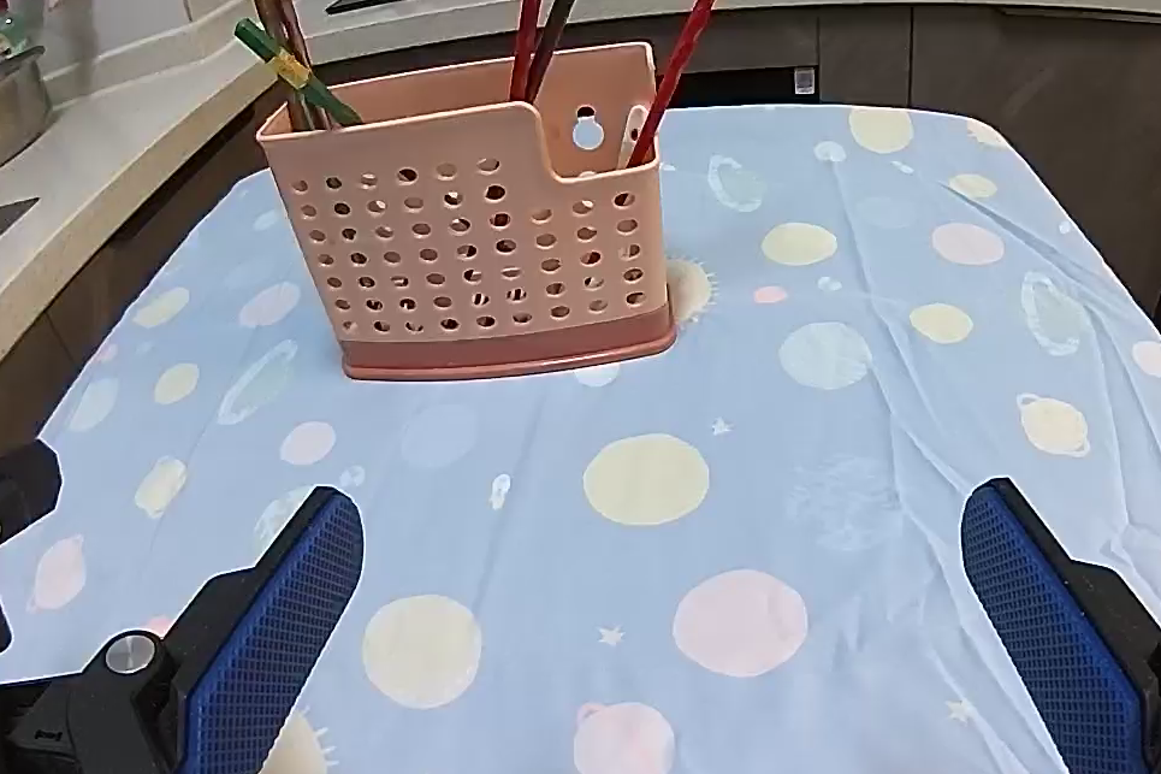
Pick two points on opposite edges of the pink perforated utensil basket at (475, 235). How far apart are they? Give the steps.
Real size ~ 15.8 cm
Edge pixels: (451, 67), (489, 375)
Size in pixels = sqrt((489 - 451)**2 + (375 - 67)**2) = 310 px
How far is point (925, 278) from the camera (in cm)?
41.4
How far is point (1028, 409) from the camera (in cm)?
32.4
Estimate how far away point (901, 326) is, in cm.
38.3
